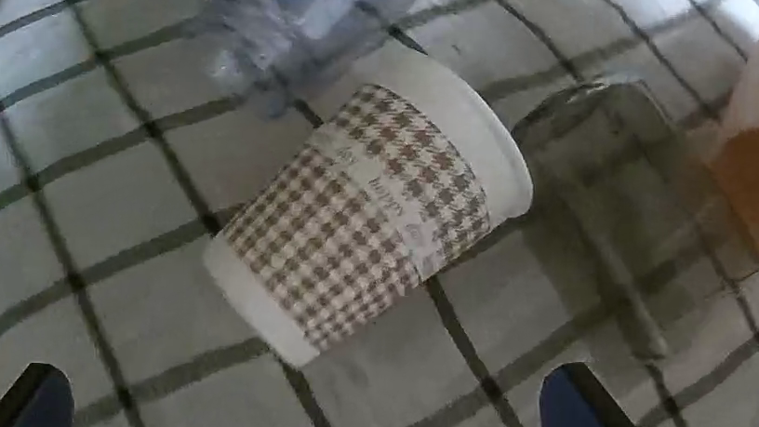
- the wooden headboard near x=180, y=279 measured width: No wooden headboard in this image
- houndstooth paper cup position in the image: x=367, y=207
